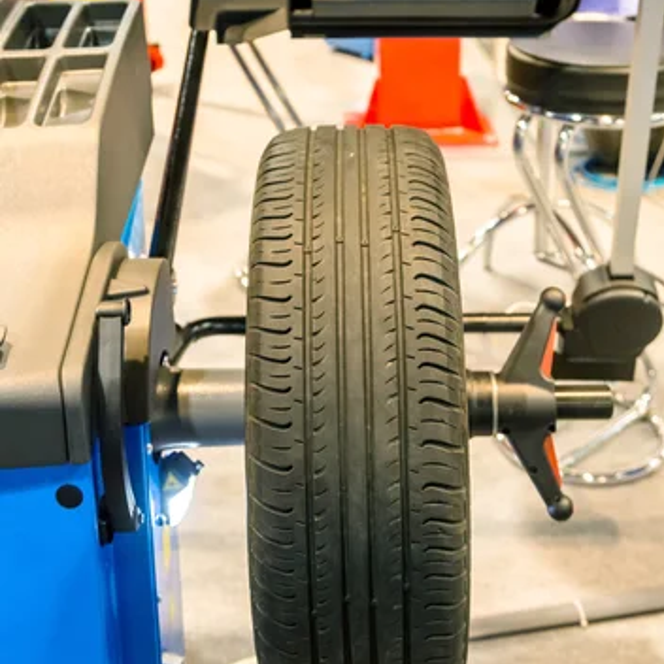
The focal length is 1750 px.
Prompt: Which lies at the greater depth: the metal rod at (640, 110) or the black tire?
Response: metal rod

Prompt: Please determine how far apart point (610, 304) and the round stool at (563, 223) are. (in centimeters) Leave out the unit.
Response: 60

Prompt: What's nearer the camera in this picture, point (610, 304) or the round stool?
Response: point (610, 304)

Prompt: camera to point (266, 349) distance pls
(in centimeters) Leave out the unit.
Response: 175

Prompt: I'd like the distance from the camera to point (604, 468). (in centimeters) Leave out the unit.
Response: 278

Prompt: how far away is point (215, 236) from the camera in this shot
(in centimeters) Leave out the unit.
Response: 349

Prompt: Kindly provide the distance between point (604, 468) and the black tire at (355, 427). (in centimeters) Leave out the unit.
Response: 113

